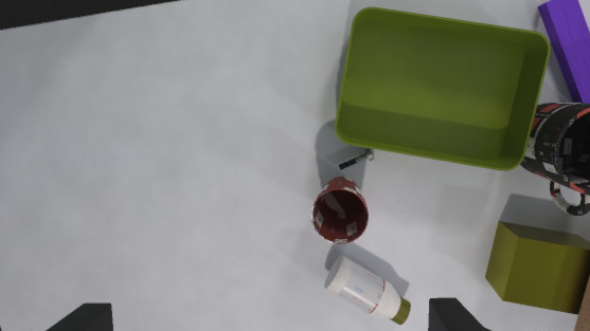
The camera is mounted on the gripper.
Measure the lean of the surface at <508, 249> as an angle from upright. Approximately 0°.
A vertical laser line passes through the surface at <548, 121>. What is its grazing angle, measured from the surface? Approximately 0°.
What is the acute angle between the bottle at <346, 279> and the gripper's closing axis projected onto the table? Approximately 30°.
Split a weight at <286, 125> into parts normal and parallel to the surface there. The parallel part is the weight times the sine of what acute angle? Approximately 0°.
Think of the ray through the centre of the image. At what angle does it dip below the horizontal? Approximately 75°.
